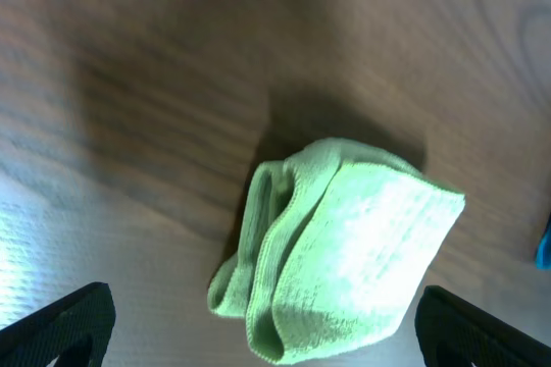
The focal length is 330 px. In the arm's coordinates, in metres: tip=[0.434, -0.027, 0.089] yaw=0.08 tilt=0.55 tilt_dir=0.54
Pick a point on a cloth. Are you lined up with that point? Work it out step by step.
Cloth: pixel (348, 218)
Going straight down, the gripper lands at: (171, 209)
Offset right in the picture: about 0.085 m
Offset up in the picture: about -0.005 m
Picture right, in the arm's axes = (cos(yaw), sin(yaw)) = (cos(0.08), sin(0.08)) = (0.997, 0.080)
Picture up, in the arm's axes = (-sin(yaw), cos(yaw)) = (-0.080, 0.997)
Move = offset right * picture right + offset up * picture up = 0.085 * (0.997, 0.080) + (-0.005) * (-0.080, 0.997) = (0.085, 0.002) m
Goal = tip + move = (0.434, -0.027) + (0.085, 0.002) = (0.519, -0.025) m
Length of the move = sqrt(0.085^2 + 0.002^2) = 0.085 m
Lined up (within 0.02 m)? 0.085 >= 0.02, so no
